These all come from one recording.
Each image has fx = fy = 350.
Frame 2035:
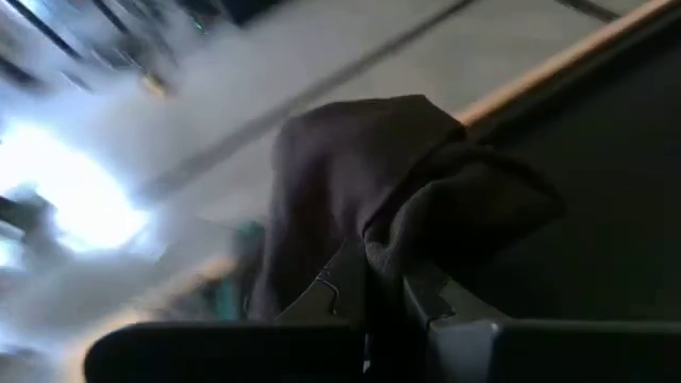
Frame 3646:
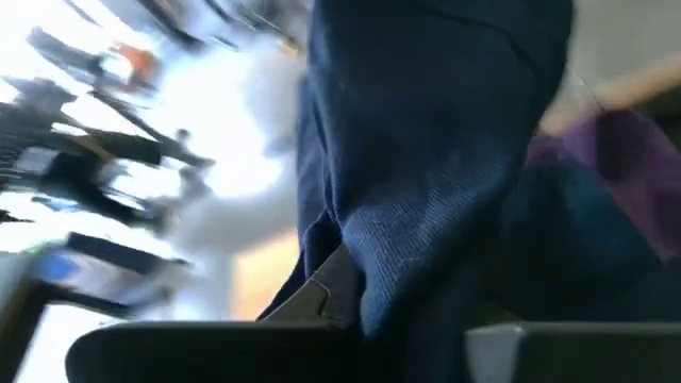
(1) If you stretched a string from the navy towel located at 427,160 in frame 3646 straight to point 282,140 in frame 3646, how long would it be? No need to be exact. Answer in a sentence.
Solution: The vector from the navy towel located at 427,160 in frame 3646 to point 282,140 in frame 3646 has a length of 2.0 metres.
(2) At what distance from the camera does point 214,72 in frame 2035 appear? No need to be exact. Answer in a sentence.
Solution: The range from the camera to point 214,72 in frame 2035 is 2.2 metres.
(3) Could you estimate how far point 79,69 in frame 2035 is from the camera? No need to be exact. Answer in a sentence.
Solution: The depth of point 79,69 in frame 2035 is 2.9 metres.
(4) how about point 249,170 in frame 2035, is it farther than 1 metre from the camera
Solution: Yes
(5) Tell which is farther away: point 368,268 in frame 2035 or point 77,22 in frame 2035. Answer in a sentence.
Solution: Of point 368,268 in frame 2035 and point 77,22 in frame 2035, the one with the larger depth is point 77,22 in frame 2035.
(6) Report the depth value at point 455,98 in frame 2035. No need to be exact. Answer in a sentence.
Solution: The distance between the lens and point 455,98 in frame 2035 is 1.5 metres.
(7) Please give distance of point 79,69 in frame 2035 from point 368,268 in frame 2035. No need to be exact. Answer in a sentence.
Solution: From point 79,69 in frame 2035 to point 368,268 in frame 2035 it is 3.8 metres.
